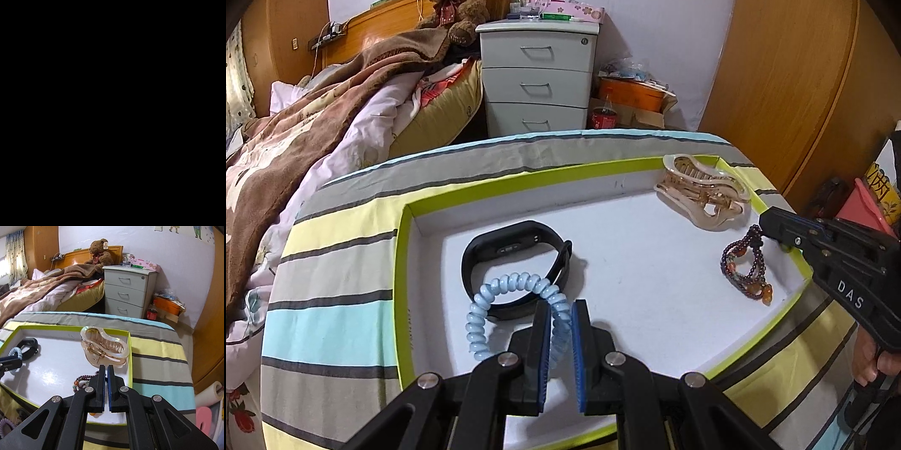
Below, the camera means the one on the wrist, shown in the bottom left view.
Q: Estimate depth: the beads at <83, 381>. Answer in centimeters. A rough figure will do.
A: Its depth is about 14 centimeters.
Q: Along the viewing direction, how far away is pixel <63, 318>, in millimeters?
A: Approximately 273 millimeters.
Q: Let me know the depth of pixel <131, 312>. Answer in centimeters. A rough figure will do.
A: Close to 93 centimeters.
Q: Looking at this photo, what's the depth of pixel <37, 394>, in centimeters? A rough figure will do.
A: I'd estimate 12 centimeters.
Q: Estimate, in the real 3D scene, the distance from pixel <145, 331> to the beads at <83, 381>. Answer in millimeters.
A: approx 176 millimeters
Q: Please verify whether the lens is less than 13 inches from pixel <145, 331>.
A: yep
